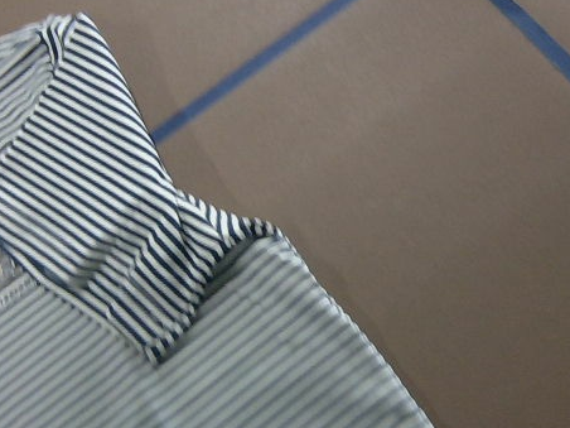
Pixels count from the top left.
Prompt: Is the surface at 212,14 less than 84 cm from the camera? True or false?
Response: True

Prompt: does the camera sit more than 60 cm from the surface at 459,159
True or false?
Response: False

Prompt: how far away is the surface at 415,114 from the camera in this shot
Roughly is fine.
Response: 32 cm

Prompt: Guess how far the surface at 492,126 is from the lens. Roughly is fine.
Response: 31 cm

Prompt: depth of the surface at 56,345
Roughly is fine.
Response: 32 cm

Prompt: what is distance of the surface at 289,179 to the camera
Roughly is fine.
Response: 33 cm

